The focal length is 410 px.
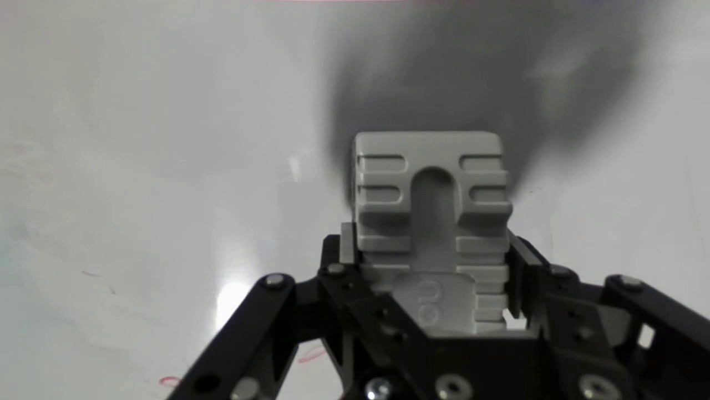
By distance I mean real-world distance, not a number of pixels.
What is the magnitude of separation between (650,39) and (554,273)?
13.0cm

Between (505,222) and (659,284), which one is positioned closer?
(505,222)

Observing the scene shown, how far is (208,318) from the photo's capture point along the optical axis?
0.684 ft

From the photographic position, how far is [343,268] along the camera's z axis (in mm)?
127

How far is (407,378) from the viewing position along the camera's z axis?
3.01 inches

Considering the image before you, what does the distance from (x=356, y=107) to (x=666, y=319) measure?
0.13 metres

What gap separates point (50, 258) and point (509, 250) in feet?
0.69

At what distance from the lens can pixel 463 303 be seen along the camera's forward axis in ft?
0.47

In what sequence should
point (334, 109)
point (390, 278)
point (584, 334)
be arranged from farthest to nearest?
point (334, 109), point (390, 278), point (584, 334)

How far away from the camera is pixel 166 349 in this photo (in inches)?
8.32

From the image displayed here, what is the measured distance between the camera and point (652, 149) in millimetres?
195

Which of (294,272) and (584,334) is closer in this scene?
(584,334)

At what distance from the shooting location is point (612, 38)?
18.0 centimetres

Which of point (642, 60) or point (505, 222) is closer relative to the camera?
point (505, 222)

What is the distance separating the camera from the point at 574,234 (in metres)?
0.20

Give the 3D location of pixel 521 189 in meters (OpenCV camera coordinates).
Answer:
(0.081, -0.005, 0.197)

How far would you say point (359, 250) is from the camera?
0.477 ft

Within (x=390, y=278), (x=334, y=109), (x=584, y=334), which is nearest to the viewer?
(x=584, y=334)

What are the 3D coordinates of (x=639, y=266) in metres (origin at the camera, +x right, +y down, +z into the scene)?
(0.148, 0.034, 0.211)

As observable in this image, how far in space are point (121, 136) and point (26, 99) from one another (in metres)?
0.04

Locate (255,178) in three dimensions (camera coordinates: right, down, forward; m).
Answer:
(-0.046, -0.010, 0.189)

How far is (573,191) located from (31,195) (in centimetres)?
25.7

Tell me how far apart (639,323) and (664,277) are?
0.443 ft
